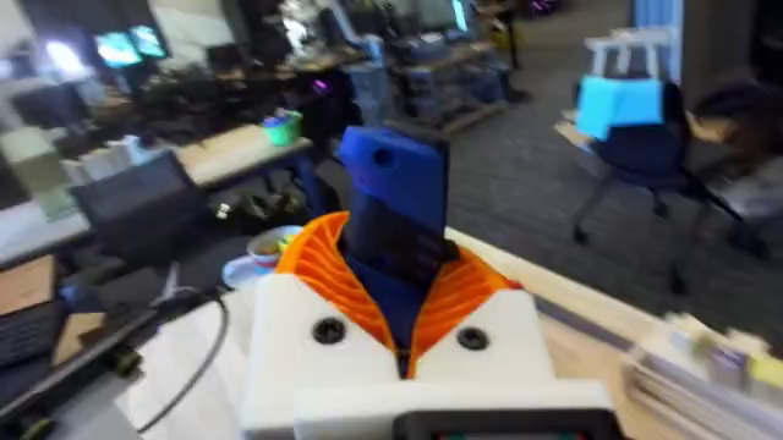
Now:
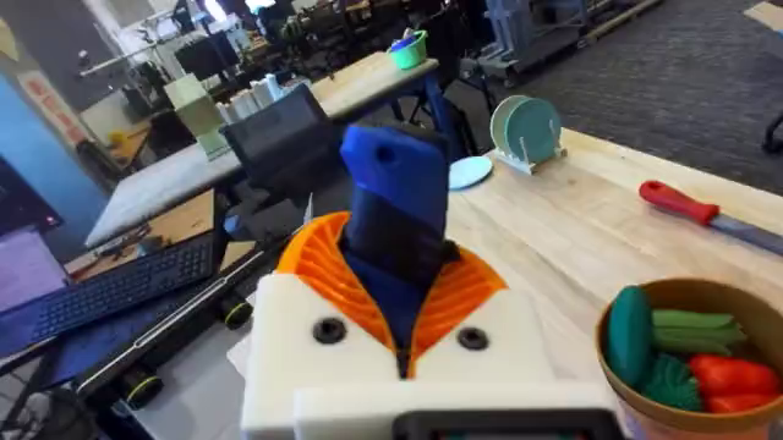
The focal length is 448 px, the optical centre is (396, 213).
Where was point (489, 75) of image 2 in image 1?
hidden
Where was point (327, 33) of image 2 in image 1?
[196, 98]
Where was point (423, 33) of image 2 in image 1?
[298, 115]
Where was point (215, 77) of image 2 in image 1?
[61, 131]
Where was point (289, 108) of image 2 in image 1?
[152, 172]
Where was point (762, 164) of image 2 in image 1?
[573, 251]
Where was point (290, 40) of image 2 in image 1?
[154, 101]
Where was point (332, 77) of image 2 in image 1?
[201, 144]
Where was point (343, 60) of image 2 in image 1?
[213, 127]
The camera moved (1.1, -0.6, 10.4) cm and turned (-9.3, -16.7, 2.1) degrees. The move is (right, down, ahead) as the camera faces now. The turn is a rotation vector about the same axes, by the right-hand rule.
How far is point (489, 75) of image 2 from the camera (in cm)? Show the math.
In image 1: hidden, so can't triangulate
Depth ~ 403.4 cm
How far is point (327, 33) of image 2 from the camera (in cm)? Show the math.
In image 1: (196, 98)
Lens distortion: small
With the camera's turn undone = (196, 98) rotated by (9.3, 16.7, -2.1) degrees = (327, 34)
Parallax in y = 34 - 33 = 1 px, too small to triangulate
Depth ~ 487.8 cm
